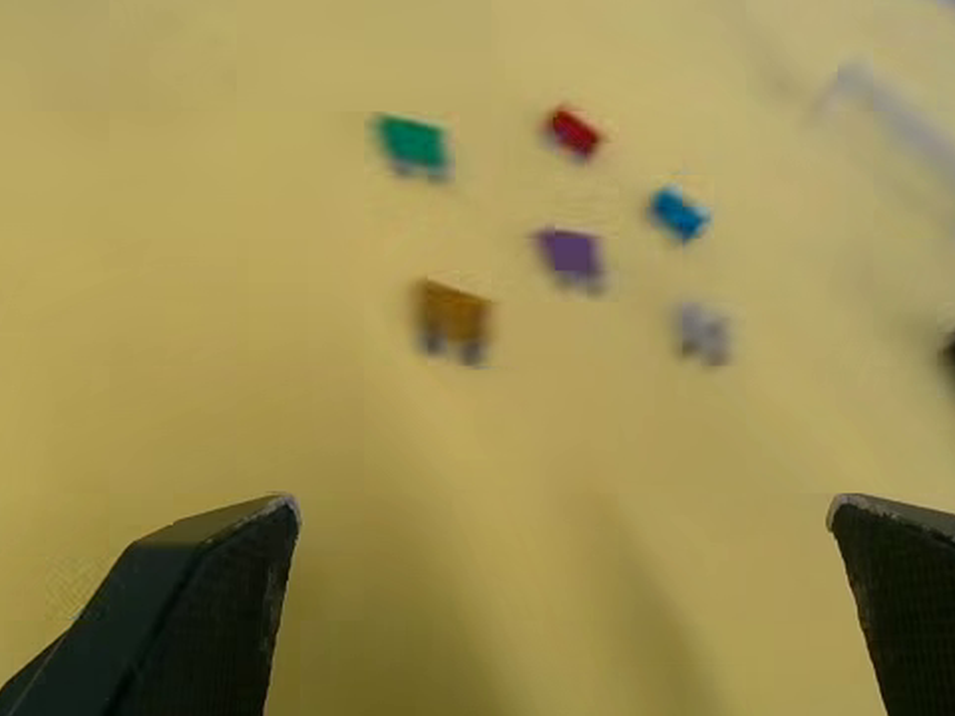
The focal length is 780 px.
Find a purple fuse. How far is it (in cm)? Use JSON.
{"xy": [573, 257], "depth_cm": 22.7}
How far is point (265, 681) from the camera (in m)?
0.09
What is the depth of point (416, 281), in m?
0.19
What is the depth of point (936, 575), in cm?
7.8
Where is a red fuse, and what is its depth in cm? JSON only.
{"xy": [568, 128], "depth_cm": 25.9}
